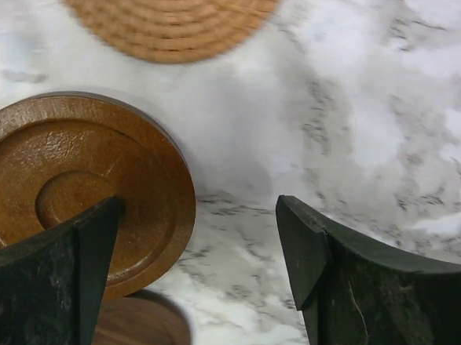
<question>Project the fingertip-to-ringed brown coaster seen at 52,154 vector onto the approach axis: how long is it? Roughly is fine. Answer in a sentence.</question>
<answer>The ringed brown coaster seen at 52,154 lies ahead of the gripper tips, along the gripper axis, by 10 millimetres.</answer>
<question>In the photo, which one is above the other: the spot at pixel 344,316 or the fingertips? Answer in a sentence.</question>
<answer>In the photo, the fingertips are above the spot at pixel 344,316.</answer>
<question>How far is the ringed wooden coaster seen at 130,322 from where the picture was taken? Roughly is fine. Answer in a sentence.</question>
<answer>Seen from the camera, the ringed wooden coaster seen at 130,322 lies at a depth of 181 millimetres.</answer>
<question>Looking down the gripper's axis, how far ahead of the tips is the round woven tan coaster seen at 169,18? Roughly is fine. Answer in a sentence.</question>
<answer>To be level with the round woven tan coaster seen at 169,18, the gripper must still advance 44 millimetres.</answer>
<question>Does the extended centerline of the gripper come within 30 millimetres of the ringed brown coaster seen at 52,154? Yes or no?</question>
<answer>No</answer>
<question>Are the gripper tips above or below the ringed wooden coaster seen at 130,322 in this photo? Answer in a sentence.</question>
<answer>The gripper tips appear above the ringed wooden coaster seen at 130,322 in the photo.</answer>
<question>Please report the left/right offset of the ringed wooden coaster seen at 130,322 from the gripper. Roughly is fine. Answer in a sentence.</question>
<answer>Relative to the jaws, the side-to-side position of the ringed wooden coaster seen at 130,322 is 42 millimetres left.</answer>
